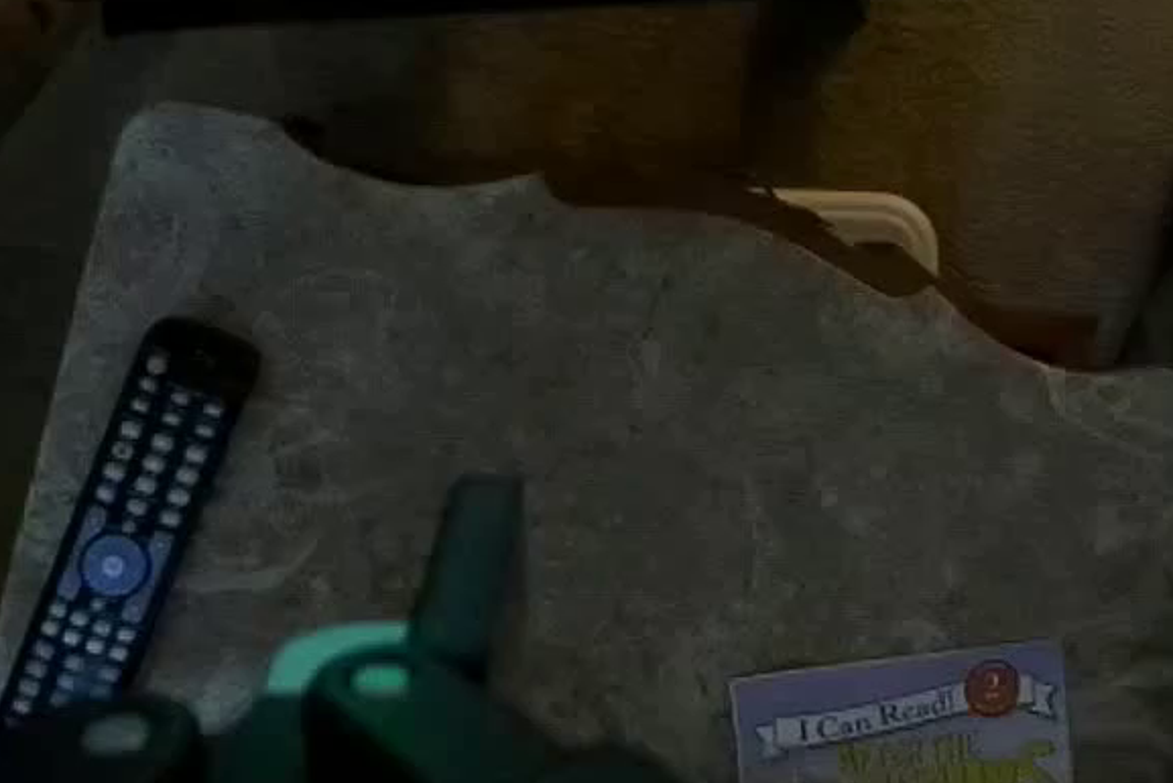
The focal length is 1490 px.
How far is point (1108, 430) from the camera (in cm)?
68.0
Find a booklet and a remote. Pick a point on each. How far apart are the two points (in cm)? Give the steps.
Booklet: pixel (907, 743), depth ≈ 67.7 cm
Remote: pixel (137, 521), depth ≈ 63.4 cm
Offset in the image plane ≈ 35.1 cm
Depth offset = 67.7 - 63.4 = 4.3 cm
Distance = sqrt(offset in the image plane^2 + depth offset^2) = sqrt(35.1^2 + 4.3^2) = 35.4 cm
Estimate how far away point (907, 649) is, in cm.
67.7
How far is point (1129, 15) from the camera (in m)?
1.304
